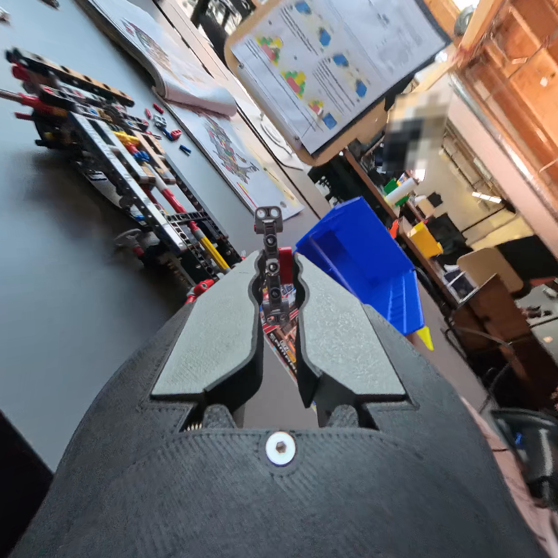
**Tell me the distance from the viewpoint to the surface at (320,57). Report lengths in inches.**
approximately 21.4 in

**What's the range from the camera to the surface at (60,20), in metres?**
approximately 0.307 m

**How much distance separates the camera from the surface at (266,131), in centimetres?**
approximately 65.8 cm

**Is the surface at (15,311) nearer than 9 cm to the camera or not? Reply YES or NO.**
NO

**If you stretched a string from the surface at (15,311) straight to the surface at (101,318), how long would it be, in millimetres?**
approximately 41 mm

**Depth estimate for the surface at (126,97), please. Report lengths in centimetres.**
approximately 22.3 cm

